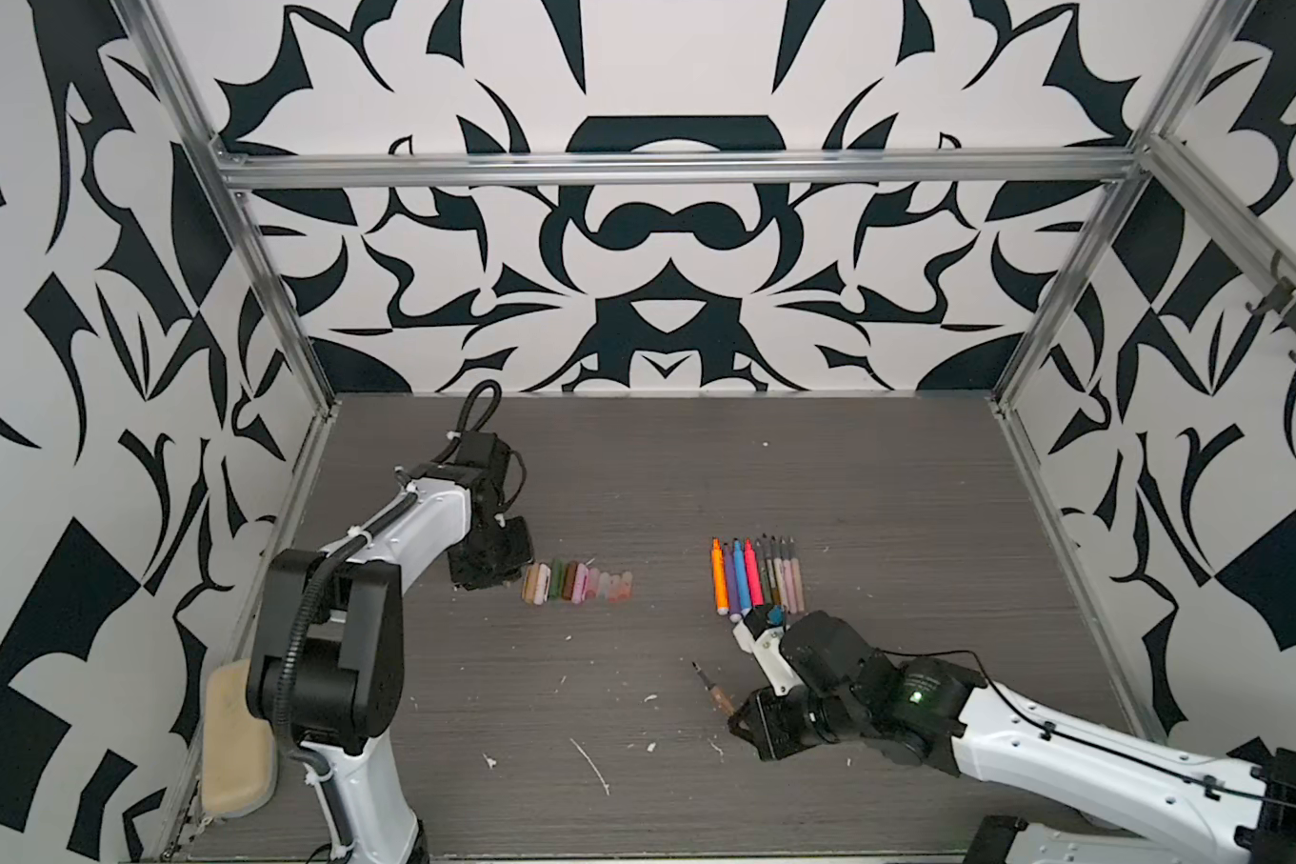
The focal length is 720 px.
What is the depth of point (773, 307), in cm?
114.6
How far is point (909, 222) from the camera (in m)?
1.033
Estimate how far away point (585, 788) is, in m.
0.835
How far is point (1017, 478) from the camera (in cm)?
115.1
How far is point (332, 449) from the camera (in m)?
1.213
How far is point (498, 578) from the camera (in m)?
0.875
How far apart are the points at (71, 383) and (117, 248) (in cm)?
16.8
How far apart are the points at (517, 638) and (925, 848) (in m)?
0.540
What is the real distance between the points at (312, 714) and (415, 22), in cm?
75.7
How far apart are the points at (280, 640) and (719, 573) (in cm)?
61.4
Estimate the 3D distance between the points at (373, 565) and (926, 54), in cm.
84.8
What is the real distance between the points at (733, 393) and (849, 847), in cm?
72.7
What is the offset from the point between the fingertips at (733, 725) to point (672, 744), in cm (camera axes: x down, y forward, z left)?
4.7, 6.7, 6.4
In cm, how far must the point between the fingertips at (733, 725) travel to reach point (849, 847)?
18.5
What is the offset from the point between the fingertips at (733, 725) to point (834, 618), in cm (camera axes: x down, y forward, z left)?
-15.3, -17.1, -6.4
